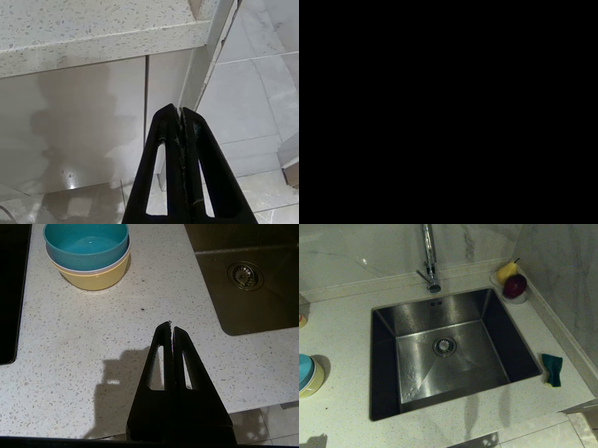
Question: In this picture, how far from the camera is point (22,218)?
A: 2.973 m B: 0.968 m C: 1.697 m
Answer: B

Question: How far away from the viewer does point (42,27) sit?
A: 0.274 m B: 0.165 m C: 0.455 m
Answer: A

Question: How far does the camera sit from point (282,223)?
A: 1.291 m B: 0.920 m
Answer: B

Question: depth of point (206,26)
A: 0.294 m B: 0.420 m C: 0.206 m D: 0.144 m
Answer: A

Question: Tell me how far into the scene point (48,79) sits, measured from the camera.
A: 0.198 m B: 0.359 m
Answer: B

